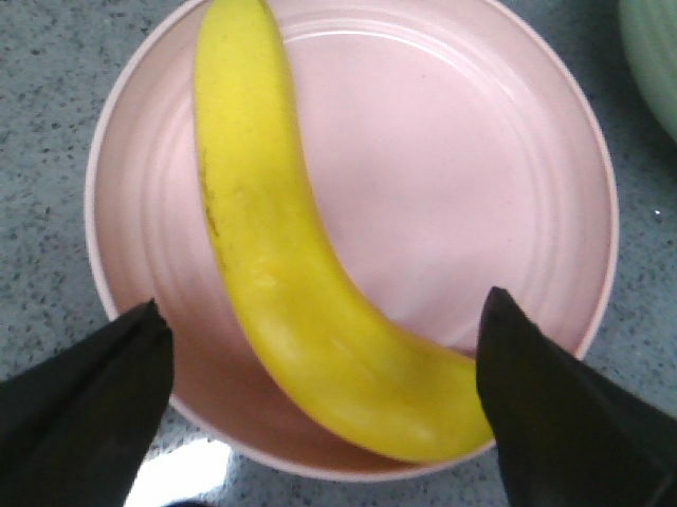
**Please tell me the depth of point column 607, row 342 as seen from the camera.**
I'd say 8.6 in.

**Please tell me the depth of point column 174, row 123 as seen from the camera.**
I'd say 8.1 in.

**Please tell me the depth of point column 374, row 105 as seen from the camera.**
I'd say 9.0 in.

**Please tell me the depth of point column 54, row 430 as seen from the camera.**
I'd say 2.7 in.

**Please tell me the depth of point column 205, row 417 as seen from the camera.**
I'd say 6.8 in.

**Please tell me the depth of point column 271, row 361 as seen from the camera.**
I'd say 6.2 in.

